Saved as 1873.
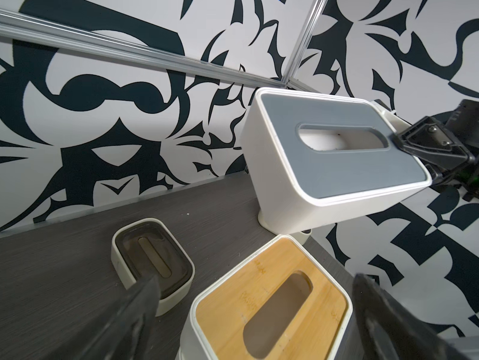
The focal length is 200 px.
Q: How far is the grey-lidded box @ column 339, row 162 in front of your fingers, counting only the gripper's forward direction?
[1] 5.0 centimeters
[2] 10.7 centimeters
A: [2]
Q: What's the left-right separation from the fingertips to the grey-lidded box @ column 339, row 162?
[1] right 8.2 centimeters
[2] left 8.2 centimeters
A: [1]
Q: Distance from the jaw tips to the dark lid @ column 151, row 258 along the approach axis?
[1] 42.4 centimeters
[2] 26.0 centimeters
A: [2]
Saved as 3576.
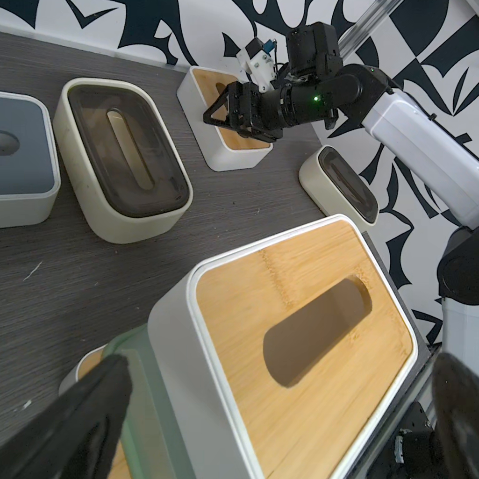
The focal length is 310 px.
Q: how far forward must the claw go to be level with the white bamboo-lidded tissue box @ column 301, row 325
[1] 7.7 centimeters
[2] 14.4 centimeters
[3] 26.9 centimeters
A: [1]
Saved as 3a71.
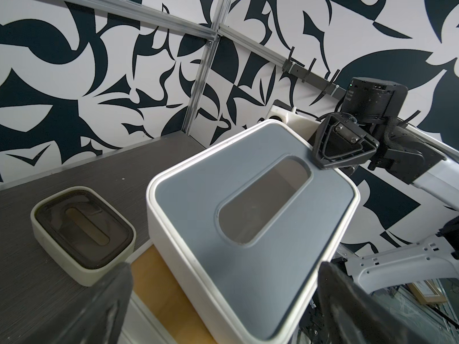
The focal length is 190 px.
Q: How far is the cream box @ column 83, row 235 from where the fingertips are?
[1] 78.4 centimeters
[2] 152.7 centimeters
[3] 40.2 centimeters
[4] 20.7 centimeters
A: [3]
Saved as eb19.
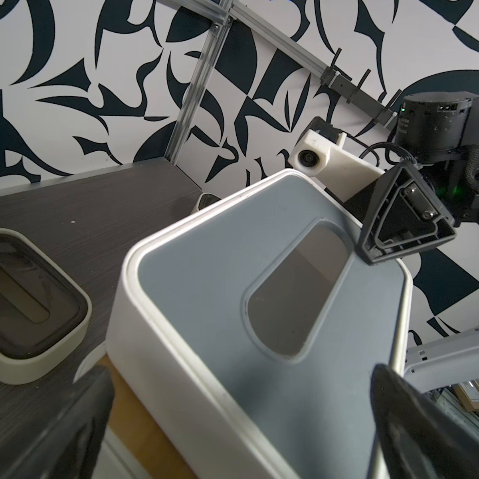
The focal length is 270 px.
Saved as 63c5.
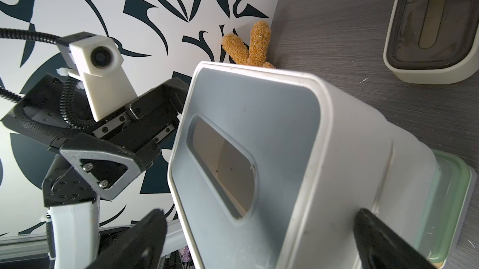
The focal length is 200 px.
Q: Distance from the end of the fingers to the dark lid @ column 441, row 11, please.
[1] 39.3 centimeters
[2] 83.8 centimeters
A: [1]
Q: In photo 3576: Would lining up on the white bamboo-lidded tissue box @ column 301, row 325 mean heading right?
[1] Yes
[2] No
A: [1]
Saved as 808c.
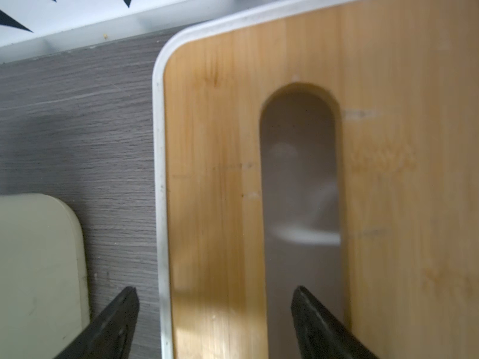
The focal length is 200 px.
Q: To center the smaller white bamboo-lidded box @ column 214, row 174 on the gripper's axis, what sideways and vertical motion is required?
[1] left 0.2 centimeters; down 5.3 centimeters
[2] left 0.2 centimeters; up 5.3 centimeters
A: [2]
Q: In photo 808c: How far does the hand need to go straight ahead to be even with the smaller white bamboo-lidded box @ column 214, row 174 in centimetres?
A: 1.2 centimeters
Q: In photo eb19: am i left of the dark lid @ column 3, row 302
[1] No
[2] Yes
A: [1]
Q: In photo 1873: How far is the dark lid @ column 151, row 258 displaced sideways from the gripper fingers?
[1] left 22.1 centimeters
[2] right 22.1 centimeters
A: [1]
